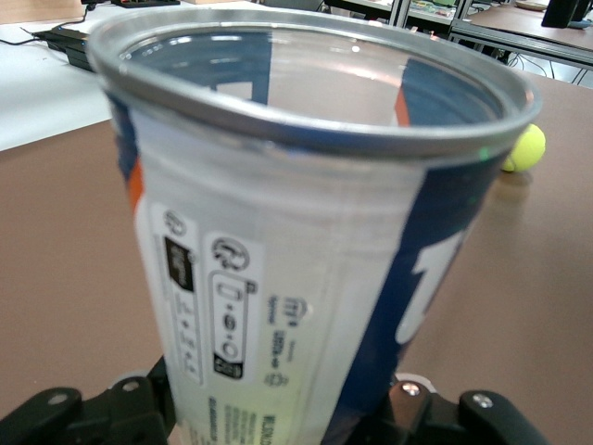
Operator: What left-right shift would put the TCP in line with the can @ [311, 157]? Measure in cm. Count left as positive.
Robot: -1.2
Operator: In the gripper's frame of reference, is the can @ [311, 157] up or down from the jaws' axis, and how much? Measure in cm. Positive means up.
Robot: 8.2
